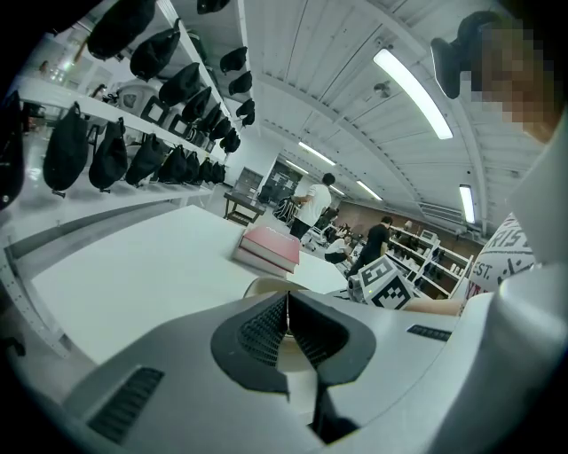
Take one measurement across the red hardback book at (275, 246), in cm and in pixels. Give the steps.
True span ≈ 16.7 cm
Edges: (247, 232), (298, 258)
Span in the image = sqrt((298 - 247)^2 + (258 - 232)^2) = 57 px
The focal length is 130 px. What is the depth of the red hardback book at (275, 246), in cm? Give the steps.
Distance from the camera = focal length * true span / span in the image = 130 * 16.7 / 57 = 38.1 cm
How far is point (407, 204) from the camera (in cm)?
343.4
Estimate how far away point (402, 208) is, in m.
3.638
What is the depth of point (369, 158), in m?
2.852
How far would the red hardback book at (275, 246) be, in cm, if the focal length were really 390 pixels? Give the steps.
Distance from the camera = focal length * true span / span in the image = 390 * 16.7 / 57 = 114.3 cm
